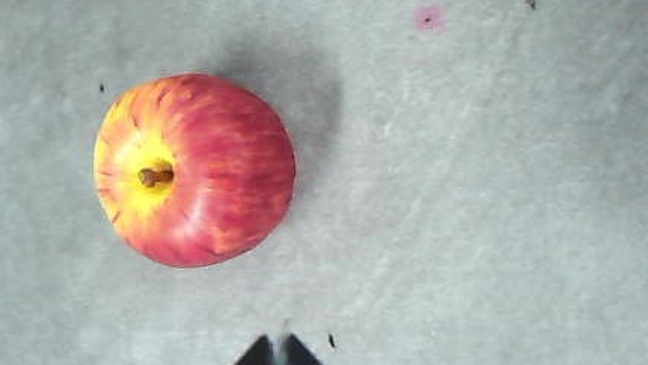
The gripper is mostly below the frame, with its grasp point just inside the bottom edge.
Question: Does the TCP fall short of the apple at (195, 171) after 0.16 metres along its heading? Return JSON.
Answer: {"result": false}

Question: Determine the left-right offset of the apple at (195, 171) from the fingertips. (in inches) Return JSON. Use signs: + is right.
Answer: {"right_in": -1.1}

